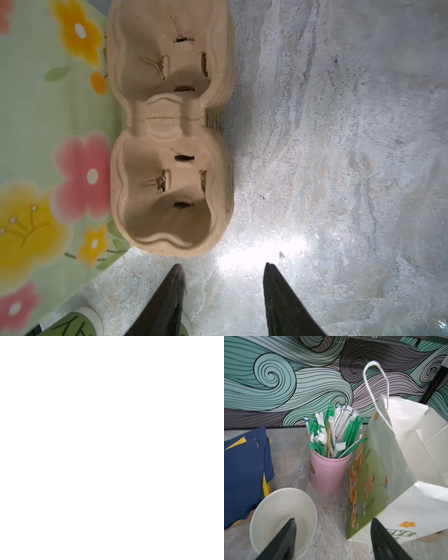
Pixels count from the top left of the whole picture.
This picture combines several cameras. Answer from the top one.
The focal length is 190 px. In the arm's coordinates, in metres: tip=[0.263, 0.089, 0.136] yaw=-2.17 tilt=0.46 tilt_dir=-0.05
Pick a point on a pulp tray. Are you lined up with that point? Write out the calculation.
Pulp tray: pixel (173, 131)
Where the gripper would land: (248, 203)
Error right in the picture ≈ -0.053 m
Error up in the picture ≈ 0.072 m
Picture right, in the arm's axes = (cos(yaw), sin(yaw)) = (cos(-2.17), sin(-2.17)) = (-0.564, -0.826)
Picture up, in the arm's axes = (-sin(yaw), cos(yaw)) = (0.826, -0.564)
Move = error right × picture right + error up × picture up = -0.053 × (-0.564, -0.826) + 0.072 × (0.826, -0.564) = (0.089, 0.003) m
Target = tip + move = (0.263, 0.089) + (0.089, 0.003) = (0.352, 0.092) m
Distance to move = √(0.089² + 0.003²) = 0.089 m
Lined up (within 0.02 m)? 0.089 ≥ 0.02, so no
